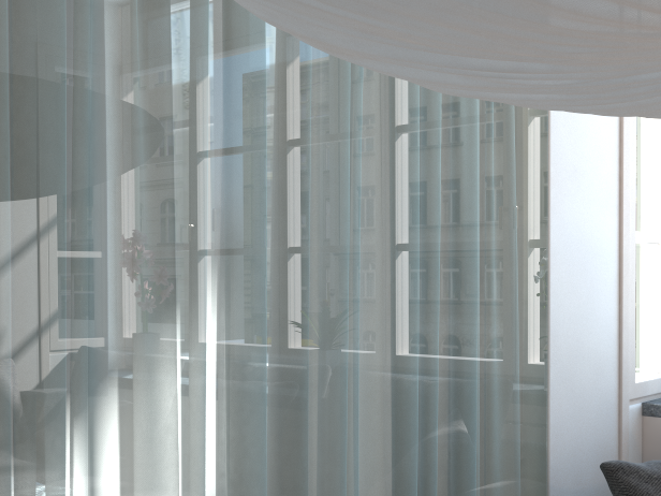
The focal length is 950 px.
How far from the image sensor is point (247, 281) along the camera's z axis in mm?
1834

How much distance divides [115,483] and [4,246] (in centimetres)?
44

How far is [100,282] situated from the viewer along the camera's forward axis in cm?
160

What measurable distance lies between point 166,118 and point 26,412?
1.84 feet

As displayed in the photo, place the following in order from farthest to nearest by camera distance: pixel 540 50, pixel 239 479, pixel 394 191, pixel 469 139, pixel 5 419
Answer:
pixel 469 139, pixel 394 191, pixel 239 479, pixel 5 419, pixel 540 50

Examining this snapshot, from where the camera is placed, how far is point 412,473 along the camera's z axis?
7.21ft

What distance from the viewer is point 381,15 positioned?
0.86m

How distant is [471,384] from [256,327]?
0.76 m

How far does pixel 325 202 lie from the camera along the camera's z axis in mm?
2002

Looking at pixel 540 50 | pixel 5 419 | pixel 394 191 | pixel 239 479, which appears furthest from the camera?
pixel 394 191

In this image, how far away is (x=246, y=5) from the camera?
3.43 feet

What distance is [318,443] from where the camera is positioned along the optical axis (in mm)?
1966

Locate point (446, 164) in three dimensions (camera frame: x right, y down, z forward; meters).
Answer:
(0.29, -0.20, 2.32)

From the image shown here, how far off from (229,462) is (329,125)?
0.73 m

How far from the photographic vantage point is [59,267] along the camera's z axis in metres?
1.54

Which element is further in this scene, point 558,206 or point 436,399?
point 558,206

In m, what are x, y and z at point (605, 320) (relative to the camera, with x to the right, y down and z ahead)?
(0.87, 0.23, 2.94)

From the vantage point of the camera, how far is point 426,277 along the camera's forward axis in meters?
2.26

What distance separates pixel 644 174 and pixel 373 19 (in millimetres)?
36077

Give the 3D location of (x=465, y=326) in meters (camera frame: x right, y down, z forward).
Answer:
(0.34, 0.20, 2.37)

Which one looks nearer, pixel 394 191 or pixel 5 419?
pixel 5 419

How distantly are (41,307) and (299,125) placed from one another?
68 cm

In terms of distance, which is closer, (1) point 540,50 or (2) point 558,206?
(1) point 540,50
